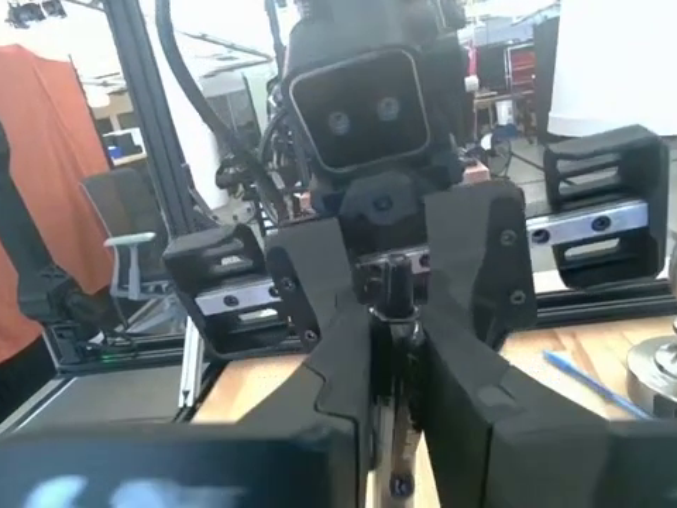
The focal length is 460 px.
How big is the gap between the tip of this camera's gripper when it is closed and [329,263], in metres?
0.069

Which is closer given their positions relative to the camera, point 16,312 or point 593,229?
point 593,229

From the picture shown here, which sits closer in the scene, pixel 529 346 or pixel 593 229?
pixel 593 229

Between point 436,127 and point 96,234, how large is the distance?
270.0 cm

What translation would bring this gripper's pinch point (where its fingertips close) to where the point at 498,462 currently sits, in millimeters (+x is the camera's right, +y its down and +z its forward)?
(6, 9, -50)

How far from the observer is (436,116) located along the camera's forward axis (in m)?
0.163

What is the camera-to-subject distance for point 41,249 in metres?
0.651

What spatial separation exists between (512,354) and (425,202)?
462mm

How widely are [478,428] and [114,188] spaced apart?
104.66 inches

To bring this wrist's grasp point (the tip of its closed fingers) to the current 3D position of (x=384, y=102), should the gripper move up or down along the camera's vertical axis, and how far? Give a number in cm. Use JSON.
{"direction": "up", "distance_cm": 7.1}

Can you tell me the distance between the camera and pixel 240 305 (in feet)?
0.614

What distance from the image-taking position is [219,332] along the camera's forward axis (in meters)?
0.187

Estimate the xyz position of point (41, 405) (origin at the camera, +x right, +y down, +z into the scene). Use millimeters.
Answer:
(-1374, 703, 2138)

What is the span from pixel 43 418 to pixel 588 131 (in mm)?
2377

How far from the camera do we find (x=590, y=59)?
0.334 metres

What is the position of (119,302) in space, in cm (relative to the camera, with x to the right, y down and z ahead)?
(-123.2, 27.4, 259.1)

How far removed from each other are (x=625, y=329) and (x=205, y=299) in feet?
1.882

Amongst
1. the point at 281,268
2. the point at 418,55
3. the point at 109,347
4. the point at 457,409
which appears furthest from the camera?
the point at 109,347

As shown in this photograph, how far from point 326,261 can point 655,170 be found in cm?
12.7

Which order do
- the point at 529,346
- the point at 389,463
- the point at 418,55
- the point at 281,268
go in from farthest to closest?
the point at 529,346 > the point at 281,268 > the point at 418,55 > the point at 389,463

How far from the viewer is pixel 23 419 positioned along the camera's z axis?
6.778ft

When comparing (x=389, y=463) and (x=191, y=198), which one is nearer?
(x=389, y=463)

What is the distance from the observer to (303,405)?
0.060m

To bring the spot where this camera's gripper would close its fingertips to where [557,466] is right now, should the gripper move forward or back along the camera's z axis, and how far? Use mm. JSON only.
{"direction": "back", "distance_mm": 64}

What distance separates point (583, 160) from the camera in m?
0.167

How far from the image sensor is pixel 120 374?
2.339 feet

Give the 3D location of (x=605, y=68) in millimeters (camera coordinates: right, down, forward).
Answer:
(197, -137, 324)
